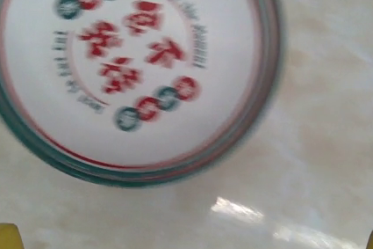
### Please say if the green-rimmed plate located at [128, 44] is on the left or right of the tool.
left

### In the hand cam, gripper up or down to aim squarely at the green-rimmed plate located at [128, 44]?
up

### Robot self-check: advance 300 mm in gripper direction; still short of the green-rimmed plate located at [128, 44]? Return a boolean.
False

